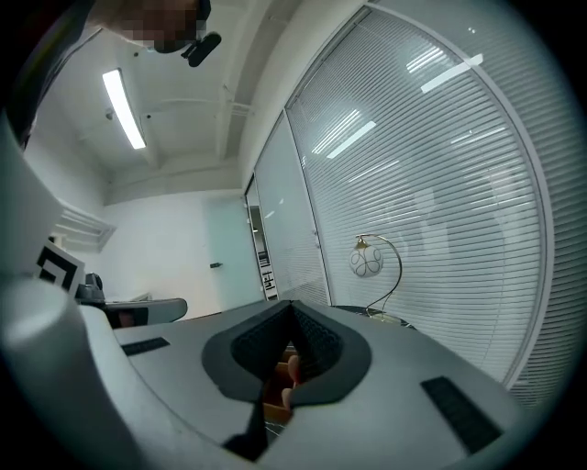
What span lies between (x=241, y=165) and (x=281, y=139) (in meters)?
1.79

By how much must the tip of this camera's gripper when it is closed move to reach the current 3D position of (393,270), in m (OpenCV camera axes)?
(0.460, 0.115, 0.439)

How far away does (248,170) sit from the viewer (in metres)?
2.22

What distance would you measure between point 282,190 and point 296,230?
1.399 feet

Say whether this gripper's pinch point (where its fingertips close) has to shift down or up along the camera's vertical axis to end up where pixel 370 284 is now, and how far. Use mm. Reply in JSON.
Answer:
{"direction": "down", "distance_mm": 217}

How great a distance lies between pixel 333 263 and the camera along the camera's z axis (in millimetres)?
885

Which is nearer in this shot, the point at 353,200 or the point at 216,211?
the point at 353,200

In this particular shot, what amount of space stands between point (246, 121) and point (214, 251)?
8.217 feet

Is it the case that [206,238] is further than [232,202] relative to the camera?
No

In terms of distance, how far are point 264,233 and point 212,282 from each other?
1478mm

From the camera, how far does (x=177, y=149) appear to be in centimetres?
212.0

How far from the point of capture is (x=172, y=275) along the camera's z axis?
78.95 inches

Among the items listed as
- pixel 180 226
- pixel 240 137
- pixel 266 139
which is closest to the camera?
pixel 266 139

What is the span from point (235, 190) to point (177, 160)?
5.134ft

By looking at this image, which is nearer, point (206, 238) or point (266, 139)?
point (266, 139)

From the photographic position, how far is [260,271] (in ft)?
9.18

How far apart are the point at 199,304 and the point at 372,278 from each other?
2.84m

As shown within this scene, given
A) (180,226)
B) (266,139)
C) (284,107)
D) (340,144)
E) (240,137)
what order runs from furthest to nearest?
(240,137) → (180,226) → (266,139) → (284,107) → (340,144)

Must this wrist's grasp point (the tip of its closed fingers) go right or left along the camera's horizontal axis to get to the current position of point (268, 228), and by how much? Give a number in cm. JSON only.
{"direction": "left", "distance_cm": 34.7}

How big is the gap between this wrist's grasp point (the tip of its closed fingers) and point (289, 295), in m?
1.63

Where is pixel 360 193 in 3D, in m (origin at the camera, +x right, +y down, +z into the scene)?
(0.330, -0.203, 0.641)

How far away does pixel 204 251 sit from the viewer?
7.646 ft

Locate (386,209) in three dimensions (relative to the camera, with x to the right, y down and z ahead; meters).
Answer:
(0.405, -0.106, 0.544)

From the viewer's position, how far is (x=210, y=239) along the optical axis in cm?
240.8

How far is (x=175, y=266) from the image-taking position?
6.749ft

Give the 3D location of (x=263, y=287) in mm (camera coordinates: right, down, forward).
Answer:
(-647, 1117, 2713)

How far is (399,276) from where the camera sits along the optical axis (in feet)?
1.36
